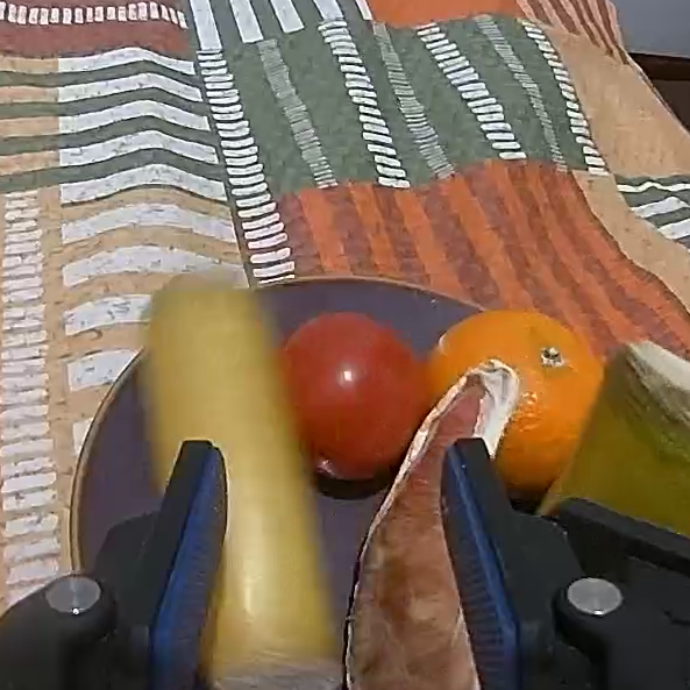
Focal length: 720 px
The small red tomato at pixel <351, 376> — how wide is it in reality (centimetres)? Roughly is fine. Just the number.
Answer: 4
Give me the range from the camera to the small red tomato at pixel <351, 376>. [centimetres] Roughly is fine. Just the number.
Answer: 19
